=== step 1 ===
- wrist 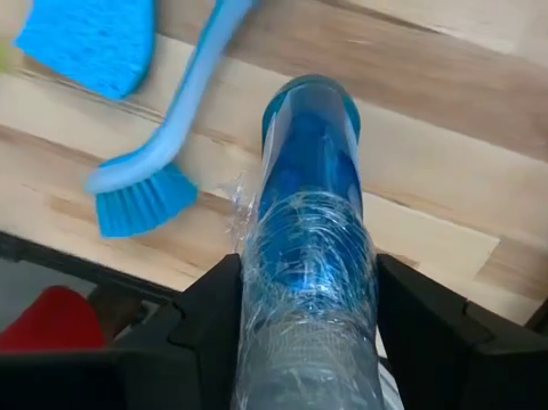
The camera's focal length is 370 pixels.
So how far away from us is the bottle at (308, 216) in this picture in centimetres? 9.3 cm
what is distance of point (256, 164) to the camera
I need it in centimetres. 23.7 cm
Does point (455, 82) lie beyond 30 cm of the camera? No
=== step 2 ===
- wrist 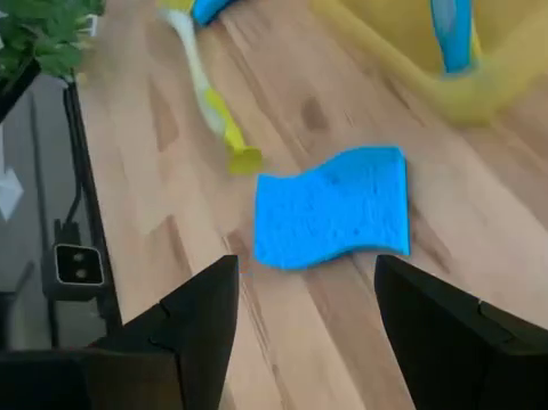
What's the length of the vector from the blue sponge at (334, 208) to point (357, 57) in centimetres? 11.7 cm
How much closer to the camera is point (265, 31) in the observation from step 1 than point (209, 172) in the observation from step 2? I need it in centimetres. 13.1 cm
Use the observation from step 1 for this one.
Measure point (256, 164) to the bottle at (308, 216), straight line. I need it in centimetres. 14.8 cm
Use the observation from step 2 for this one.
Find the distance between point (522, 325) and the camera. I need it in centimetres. 6.4 cm
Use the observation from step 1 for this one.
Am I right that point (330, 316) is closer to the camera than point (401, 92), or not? Yes
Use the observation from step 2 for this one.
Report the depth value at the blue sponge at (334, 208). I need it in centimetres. 24.4 cm
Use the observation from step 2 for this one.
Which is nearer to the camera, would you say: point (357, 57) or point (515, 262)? Point (515, 262)
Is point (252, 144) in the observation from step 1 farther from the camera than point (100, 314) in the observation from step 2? No
